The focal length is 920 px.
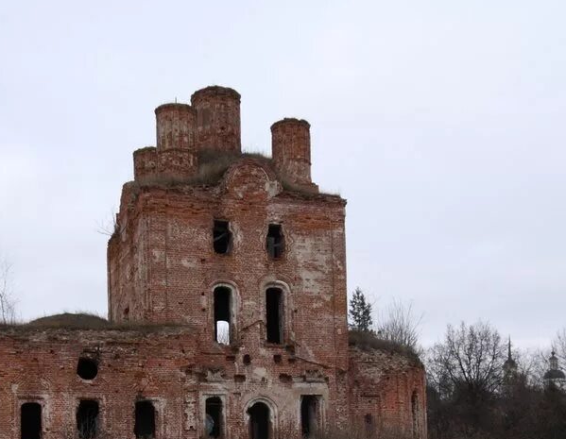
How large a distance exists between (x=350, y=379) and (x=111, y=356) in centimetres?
703

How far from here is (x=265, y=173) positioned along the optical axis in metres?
25.6

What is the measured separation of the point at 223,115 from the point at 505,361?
101 ft

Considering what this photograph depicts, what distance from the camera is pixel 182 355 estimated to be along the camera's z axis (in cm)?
2278

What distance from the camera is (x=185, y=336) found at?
75.1 feet

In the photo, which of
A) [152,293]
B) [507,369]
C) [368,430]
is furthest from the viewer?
[507,369]

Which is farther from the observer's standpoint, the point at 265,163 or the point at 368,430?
the point at 265,163

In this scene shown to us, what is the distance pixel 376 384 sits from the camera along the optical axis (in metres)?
26.1

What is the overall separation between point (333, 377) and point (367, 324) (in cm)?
2858

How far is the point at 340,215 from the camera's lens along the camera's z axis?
2630 centimetres

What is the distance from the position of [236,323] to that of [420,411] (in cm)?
677

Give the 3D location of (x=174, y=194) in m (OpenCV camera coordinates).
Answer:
(-2.88, -0.65, 24.39)

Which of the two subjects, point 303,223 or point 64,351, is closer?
point 64,351

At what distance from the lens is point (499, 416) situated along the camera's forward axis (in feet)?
131

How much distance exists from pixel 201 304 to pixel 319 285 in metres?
3.50

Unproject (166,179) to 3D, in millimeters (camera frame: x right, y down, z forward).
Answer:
(-3143, -1071, 24913)

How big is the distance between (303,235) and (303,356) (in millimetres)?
3380

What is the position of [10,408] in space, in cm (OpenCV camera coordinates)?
(-642, 446, 2133)

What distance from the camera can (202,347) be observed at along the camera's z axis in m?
23.6

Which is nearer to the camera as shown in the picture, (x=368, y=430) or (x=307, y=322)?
(x=368, y=430)

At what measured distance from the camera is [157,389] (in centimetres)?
2243

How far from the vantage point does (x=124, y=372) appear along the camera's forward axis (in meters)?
22.2

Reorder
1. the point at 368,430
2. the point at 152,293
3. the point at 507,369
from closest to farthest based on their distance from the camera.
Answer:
the point at 368,430
the point at 152,293
the point at 507,369
